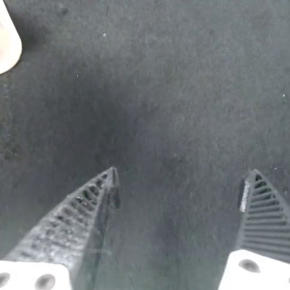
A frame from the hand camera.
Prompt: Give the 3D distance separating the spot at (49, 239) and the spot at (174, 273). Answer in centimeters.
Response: around 9.4 centimeters

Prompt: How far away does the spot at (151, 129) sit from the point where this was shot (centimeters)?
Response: around 17.3 centimeters

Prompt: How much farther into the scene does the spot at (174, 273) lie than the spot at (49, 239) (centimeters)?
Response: around 6.9 centimeters

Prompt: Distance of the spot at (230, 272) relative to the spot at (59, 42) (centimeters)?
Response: around 17.4 centimeters

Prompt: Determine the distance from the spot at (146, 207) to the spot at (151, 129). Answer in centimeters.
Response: around 4.8 centimeters

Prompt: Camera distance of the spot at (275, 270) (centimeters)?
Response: around 7.5 centimeters

